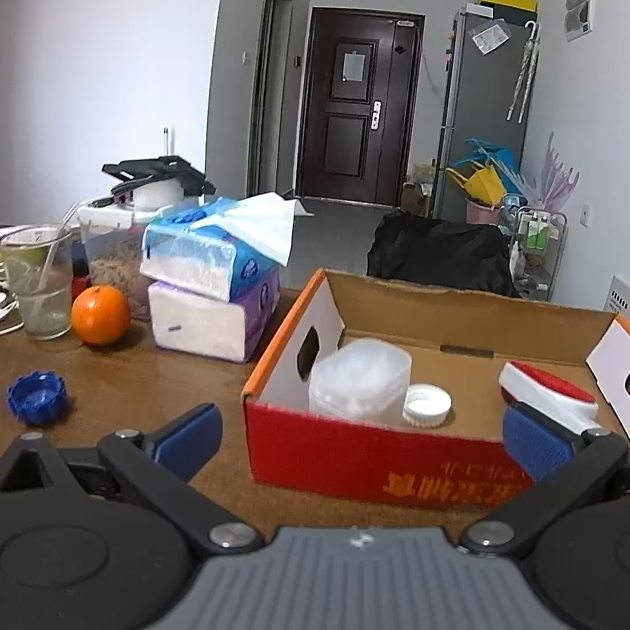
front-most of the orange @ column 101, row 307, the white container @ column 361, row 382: white container
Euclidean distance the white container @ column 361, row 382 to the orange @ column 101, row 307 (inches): 11
